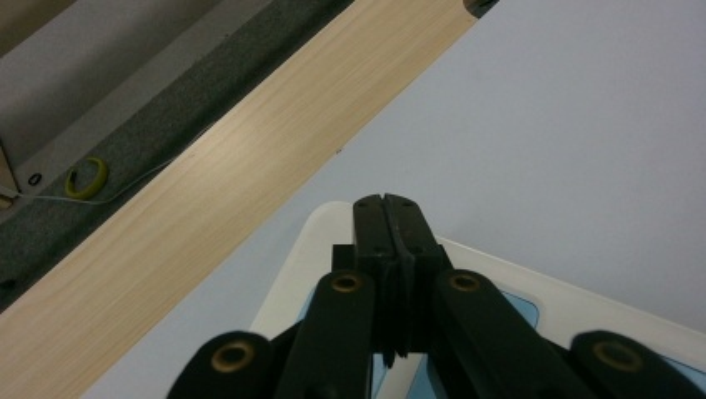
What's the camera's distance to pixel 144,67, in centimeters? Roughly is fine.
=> It's roughly 142 cm from the lens.
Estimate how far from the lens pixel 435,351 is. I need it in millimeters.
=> I'd say 75 mm.
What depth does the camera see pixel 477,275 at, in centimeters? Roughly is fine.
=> The depth is 7 cm.
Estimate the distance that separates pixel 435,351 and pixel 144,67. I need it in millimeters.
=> Just about 1682 mm.
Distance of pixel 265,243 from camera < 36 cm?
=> yes
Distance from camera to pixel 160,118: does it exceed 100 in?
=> no
